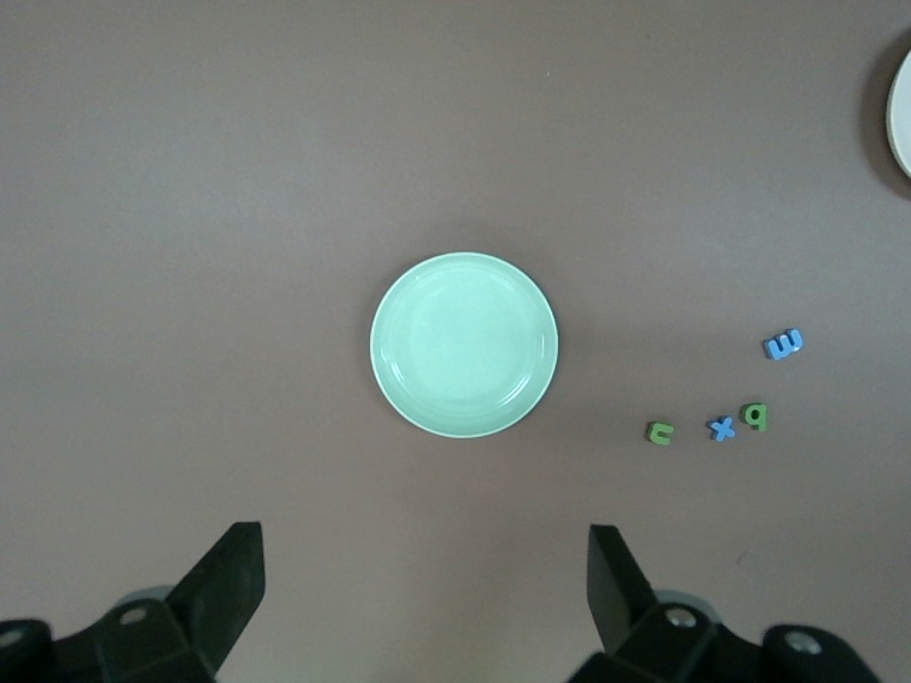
Which way is the green plate @ (x=463, y=335) from the hand, and how far along each of the hand's axes? [millimetres]
13mm right, 37mm up, 447mm forward
